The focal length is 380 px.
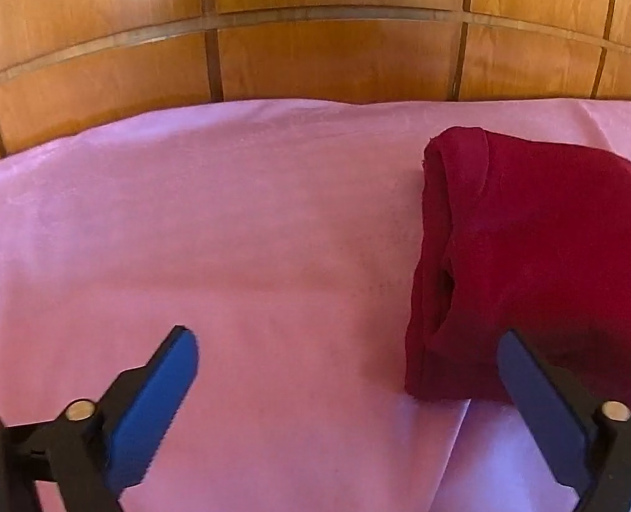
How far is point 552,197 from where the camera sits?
22.9 cm

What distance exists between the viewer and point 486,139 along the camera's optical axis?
0.906 ft

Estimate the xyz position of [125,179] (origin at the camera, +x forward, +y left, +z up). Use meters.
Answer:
(0.376, 0.208, 0.079)

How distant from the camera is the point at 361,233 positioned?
0.984 ft

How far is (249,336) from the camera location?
0.24 metres

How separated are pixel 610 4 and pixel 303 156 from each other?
725 mm

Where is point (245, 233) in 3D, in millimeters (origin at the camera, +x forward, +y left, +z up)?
(308, 57, 17)

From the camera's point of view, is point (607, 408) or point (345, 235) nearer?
point (607, 408)

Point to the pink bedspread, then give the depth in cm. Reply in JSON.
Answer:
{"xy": [163, 216], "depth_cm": 32.8}

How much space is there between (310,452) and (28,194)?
16.55 inches

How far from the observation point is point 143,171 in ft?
1.27

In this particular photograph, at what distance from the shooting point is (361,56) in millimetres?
522

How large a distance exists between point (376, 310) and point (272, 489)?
13.0 centimetres

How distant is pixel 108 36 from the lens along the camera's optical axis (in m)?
0.41

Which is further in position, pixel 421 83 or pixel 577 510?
pixel 421 83

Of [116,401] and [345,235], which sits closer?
[116,401]

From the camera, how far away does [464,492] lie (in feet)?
0.53

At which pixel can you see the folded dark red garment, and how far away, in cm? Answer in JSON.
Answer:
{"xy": [549, 260], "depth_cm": 19.4}

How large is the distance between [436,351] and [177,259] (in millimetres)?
204
